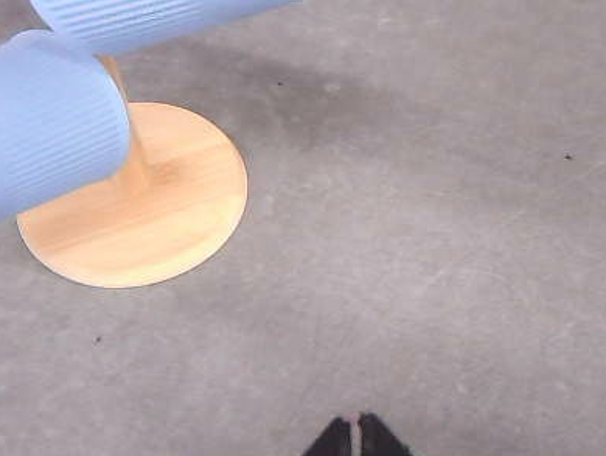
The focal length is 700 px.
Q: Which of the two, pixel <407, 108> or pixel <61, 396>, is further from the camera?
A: pixel <407, 108>
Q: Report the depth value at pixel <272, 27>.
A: about 59.3 centimetres
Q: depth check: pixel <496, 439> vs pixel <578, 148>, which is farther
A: pixel <578, 148>
